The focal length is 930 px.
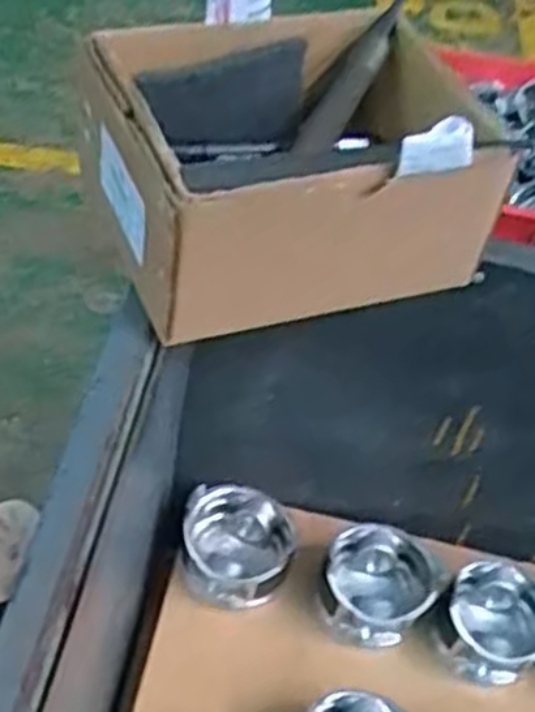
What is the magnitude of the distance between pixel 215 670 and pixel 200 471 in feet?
0.528

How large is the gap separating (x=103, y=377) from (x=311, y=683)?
33.4 centimetres

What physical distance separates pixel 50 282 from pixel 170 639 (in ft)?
3.045

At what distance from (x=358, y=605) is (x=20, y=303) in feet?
3.080

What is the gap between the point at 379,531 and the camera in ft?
2.403

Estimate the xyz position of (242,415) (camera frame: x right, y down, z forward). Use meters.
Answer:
(-0.020, 0.046, 0.713)

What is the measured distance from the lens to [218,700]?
2.205 feet

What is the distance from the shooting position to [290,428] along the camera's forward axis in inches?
28.51

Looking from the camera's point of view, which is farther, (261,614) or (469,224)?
(261,614)

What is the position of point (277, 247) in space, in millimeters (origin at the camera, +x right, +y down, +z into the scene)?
(5, -53, 471)

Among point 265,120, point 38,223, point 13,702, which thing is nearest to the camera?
point 13,702

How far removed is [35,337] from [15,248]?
23.0 cm

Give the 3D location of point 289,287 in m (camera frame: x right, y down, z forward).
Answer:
(0.011, -0.035, 0.493)

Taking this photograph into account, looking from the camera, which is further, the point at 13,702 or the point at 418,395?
the point at 418,395

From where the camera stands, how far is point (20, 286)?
4.974 ft

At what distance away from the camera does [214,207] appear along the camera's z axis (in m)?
0.438

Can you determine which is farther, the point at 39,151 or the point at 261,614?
the point at 39,151

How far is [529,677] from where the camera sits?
0.737 m

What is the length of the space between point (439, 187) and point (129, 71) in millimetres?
180

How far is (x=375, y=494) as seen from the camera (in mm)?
782

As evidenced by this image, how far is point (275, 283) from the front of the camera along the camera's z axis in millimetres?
488

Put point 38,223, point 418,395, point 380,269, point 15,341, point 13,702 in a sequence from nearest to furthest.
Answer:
point 13,702, point 380,269, point 418,395, point 15,341, point 38,223

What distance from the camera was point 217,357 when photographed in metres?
0.657
